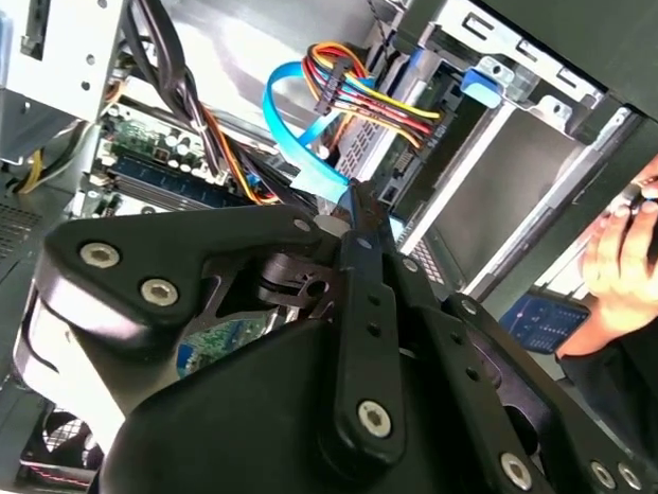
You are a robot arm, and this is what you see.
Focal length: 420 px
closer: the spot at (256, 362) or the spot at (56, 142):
The spot at (256, 362).
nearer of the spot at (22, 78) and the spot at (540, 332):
The spot at (22, 78).
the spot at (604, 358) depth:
60.6 cm.
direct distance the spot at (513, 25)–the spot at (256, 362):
15.0 cm.
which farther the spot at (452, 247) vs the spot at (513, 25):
The spot at (452, 247).
